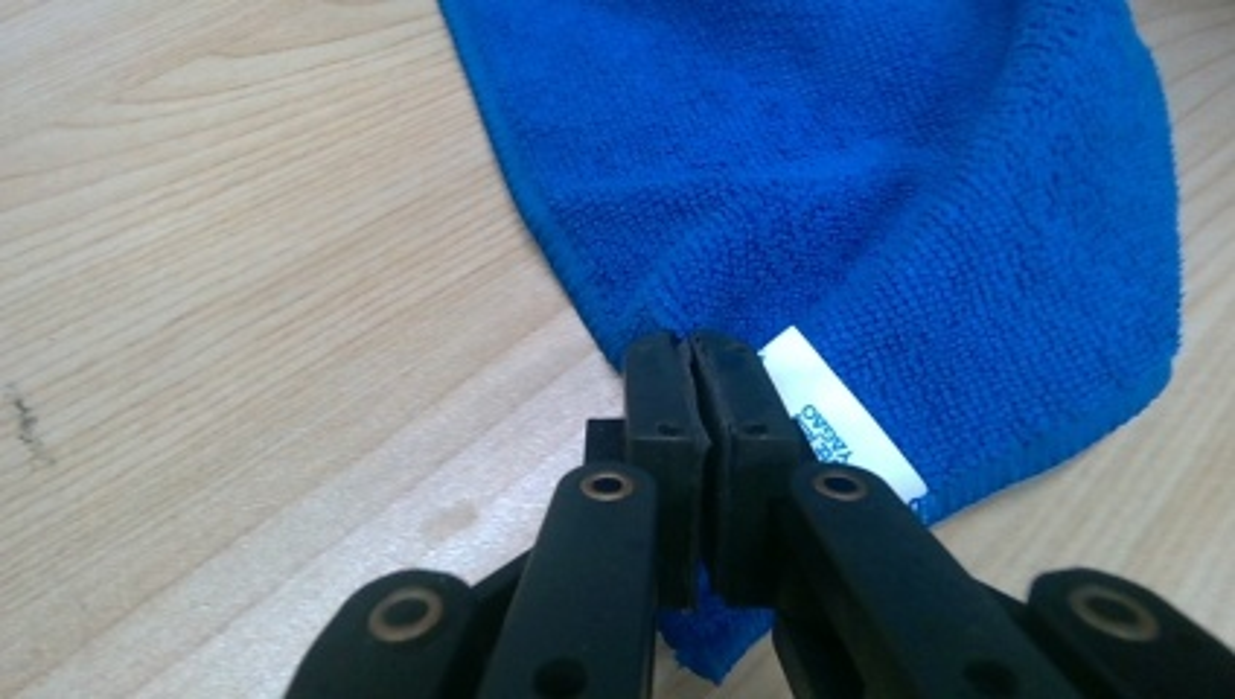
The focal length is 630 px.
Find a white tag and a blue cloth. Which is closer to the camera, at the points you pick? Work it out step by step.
White tag: at (843, 429), depth ≈ 9.6 cm
Blue cloth: at (869, 170), depth ≈ 12.9 cm
Comparison: 9.6 < 12.9
Answer: white tag
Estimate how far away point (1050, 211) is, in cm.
12.6
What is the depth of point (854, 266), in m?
0.112
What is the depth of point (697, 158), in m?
0.129
